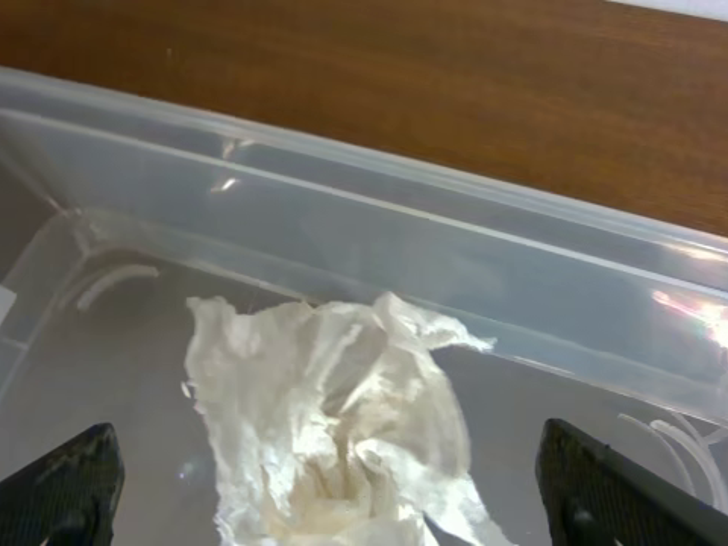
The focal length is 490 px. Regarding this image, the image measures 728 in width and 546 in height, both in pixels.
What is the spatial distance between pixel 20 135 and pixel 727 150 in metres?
0.318

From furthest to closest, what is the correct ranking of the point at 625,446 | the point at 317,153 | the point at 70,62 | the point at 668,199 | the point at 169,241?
the point at 70,62 → the point at 668,199 → the point at 169,241 → the point at 625,446 → the point at 317,153

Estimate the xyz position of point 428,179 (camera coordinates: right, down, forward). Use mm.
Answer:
(18, -27, 143)

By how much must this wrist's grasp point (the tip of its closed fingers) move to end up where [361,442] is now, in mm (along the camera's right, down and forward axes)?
(6, 22, 69)

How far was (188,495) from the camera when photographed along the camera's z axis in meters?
0.192

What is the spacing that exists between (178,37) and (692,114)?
292mm

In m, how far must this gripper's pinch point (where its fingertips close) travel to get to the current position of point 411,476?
0.068

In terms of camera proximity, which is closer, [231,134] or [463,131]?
[231,134]

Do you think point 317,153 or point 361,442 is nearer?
point 317,153

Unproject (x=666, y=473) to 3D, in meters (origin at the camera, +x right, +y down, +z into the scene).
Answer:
(0.117, 0.078, 0.196)

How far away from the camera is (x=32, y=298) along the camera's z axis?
0.216m

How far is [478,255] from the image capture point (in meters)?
0.160

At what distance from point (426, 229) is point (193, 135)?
0.254 feet

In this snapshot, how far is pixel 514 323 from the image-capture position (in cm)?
20.7

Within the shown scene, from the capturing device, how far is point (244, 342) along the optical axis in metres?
0.166

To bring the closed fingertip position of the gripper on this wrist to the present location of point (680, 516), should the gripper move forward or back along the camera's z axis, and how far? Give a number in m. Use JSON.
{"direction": "back", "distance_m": 0.033}

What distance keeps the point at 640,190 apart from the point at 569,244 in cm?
13.8

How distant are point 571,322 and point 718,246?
6.5 cm

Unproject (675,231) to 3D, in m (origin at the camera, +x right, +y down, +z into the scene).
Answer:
(0.081, -0.011, 0.132)

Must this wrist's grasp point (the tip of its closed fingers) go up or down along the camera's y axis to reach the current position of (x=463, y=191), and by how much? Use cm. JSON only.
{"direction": "up", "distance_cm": 5.7}

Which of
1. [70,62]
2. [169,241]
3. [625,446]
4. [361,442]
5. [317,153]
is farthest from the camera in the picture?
[70,62]

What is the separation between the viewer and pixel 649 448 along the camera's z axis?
0.200 metres

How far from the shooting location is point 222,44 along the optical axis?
289 millimetres

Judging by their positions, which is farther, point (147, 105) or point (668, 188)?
point (668, 188)

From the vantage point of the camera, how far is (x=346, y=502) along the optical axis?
0.512 ft

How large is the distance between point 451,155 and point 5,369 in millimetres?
233

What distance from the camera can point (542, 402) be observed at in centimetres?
20.7
